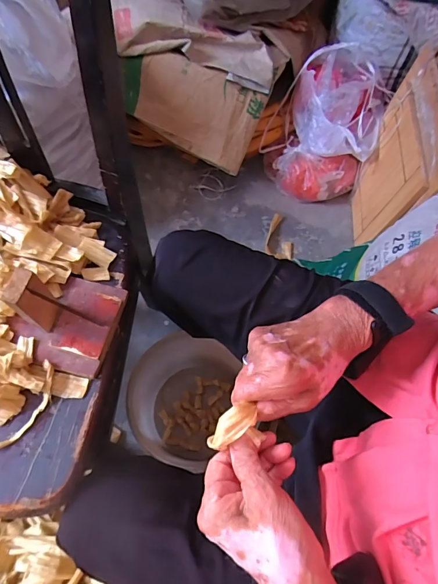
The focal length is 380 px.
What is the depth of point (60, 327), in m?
0.392
